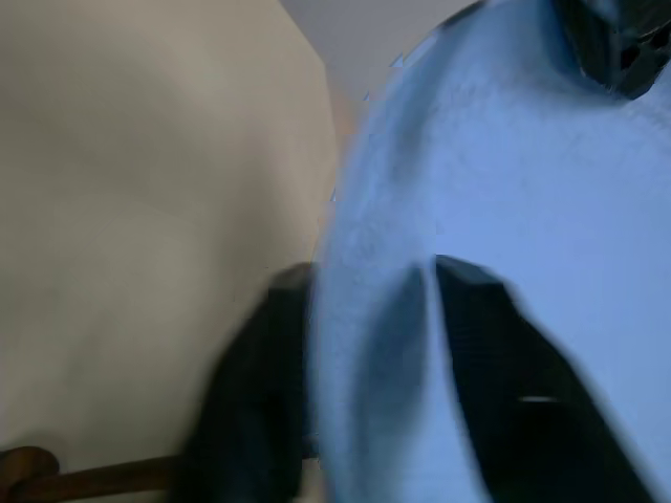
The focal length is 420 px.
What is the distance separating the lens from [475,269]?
8.3cm

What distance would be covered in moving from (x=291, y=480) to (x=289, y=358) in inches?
0.78

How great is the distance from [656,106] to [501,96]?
0.069 metres

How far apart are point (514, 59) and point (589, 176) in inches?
1.98

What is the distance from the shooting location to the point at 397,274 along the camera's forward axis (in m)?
0.092

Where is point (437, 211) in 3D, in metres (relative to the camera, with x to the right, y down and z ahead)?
(0.026, -0.010, 0.101)

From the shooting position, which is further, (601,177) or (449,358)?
(601,177)

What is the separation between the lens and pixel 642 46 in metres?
0.108

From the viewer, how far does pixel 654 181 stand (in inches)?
5.57

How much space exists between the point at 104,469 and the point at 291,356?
0.103m

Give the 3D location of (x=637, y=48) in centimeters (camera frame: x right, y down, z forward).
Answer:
(8.1, -5.3, 10.8)

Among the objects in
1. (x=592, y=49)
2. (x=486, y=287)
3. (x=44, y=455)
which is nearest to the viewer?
(x=486, y=287)

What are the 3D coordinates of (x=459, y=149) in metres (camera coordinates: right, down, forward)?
(0.033, -0.026, 0.104)

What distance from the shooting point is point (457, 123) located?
4.04 inches

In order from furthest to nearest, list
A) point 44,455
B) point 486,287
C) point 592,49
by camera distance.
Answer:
point 44,455
point 592,49
point 486,287

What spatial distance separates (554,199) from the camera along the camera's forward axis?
0.415 feet

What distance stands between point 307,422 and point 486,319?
35 mm

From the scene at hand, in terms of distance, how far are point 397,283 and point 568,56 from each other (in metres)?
0.086

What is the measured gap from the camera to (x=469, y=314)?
0.076 meters

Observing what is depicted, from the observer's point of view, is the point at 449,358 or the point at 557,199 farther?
the point at 557,199

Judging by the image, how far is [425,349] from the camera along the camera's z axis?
0.309 feet

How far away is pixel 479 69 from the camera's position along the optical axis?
0.103 metres
